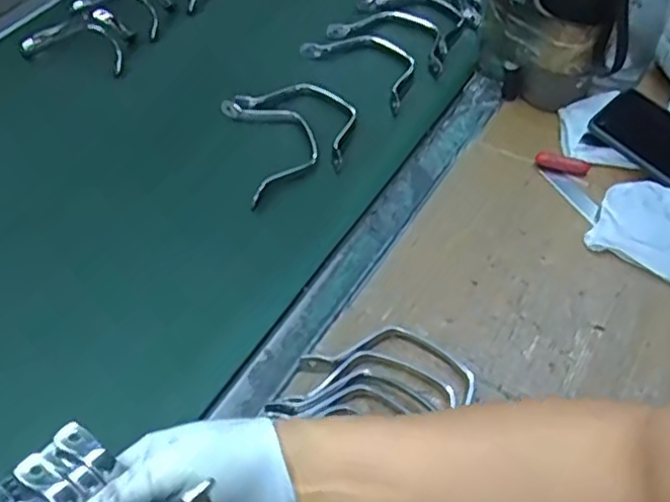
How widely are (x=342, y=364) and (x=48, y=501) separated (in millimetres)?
220

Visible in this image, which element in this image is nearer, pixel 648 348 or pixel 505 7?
pixel 648 348

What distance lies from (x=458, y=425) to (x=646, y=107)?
44.0cm

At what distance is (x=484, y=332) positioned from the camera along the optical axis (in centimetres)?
53.0

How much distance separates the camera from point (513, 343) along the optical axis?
0.522 m

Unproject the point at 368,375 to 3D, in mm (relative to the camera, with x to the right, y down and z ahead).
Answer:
(25, 92, 494)

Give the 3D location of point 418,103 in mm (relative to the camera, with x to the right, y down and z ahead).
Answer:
(88, -156, 707)

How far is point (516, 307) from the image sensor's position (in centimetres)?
54.8

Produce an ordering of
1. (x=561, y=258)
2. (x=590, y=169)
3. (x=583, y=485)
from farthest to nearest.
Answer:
1. (x=590, y=169)
2. (x=561, y=258)
3. (x=583, y=485)

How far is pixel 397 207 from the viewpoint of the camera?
0.608m

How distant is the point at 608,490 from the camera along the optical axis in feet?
1.143

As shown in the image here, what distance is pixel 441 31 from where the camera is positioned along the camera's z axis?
768 mm

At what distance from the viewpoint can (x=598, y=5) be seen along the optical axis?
1.935 feet

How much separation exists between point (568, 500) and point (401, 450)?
91mm

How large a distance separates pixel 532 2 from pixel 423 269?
27.8cm

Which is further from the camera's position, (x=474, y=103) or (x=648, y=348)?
(x=474, y=103)

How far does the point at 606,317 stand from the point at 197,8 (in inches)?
23.83

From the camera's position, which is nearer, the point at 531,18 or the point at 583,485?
the point at 583,485

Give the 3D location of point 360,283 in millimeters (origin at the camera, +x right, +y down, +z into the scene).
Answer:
(22, 28, 561)

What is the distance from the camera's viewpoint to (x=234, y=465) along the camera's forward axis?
36.6 cm

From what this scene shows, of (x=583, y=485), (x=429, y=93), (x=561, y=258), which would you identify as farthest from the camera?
(x=429, y=93)

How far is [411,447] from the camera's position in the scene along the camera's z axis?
1.211 ft

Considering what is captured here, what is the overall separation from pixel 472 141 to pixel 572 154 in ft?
0.316
